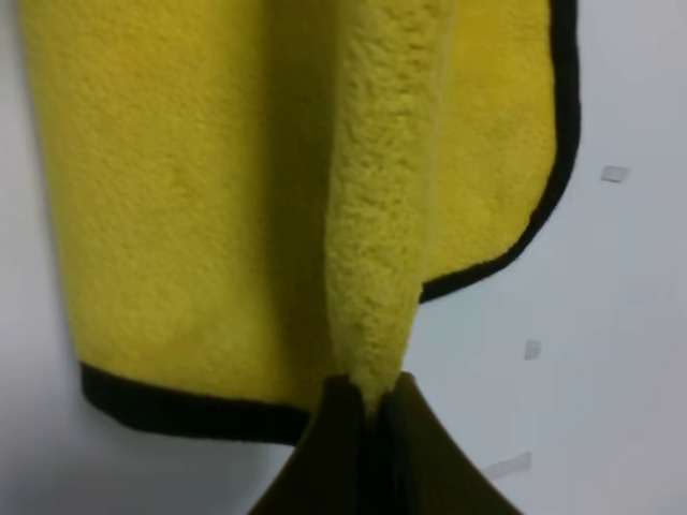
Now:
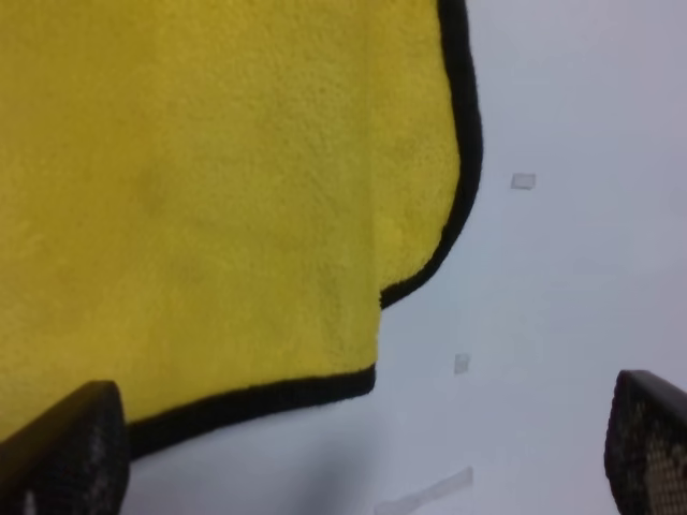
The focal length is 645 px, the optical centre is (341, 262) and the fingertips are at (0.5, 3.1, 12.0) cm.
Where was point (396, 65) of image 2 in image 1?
[503, 48]
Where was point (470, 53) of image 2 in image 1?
[576, 42]
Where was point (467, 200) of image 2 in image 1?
[558, 186]
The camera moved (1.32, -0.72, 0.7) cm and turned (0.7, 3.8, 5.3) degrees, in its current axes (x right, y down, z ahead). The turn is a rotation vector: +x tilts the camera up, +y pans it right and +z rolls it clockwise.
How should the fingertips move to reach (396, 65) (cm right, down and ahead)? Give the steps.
Same point in image 1: (503, 48)
Lens distortion: small
Without the rotation = (503, 48) rotated by (-0.7, -3.8, -5.3) degrees = (438, 48)
Shift in x = 438 − 396 = 42 px
Pixels from centre = 438 − 341 = 97 px
Depth = (focal length × move right − pixels from centre × move ahead) ÷ shift = (645 × 1.32 − 97 × 0.7) ÷ 42 = (851.4 − 67.9) ÷ 42 = 783.5 ÷ 42 = 18.7 cm
Right of the camera = (x − centre x) × depth ÷ focal length = (396 − 341) × 18.7 ÷ 645 = 1.6 cm
Down from the camera = (y − centre y) × depth ÷ focal length = (65 − 262) × 18.7 ÷ 645 = -5.7 cm
Offset = (right, down, depth) − fingertips = (1.6, -5.7, 18.7) − (0.5, 3.1, 12.0) = (1.1, -8.8, 6.7) cm
Between the fingers? no
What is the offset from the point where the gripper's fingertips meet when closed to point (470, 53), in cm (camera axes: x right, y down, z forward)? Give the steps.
Same point in image 1: (576, 42)
Lens distortion: small
Without the rotation = (576, 42) rotated by (-0.7, -3.8, -5.3) degrees = (508, 37)
Shift in x = 508 − 470 = 38 px
Pixels from centre = 508 − 341 = 167 px
Depth = (focal length × move right − pixels from centre × move ahead) ÷ shift = (645 × 1.32 − 167 × 0.7) ÷ 38 = (851.4 − 116.9) ÷ 38 = 734.5 ÷ 38 = 19.3 cm
Right of the camera = (x − centre x) × depth ÷ focal length = (470 − 341) × 19.3 ÷ 645 = 3.9 cm
Down from the camera = (y − centre y) × depth ÷ focal length = (53 − 262) × 19.3 ÷ 645 = -6.3 cm
Offset = (right, down, depth) − fingertips = (3.9, -6.3, 19.3) − (0.5, 3.1, 12.0) = (3.4, -9.4, 7.3) cm
Between the fingers? no
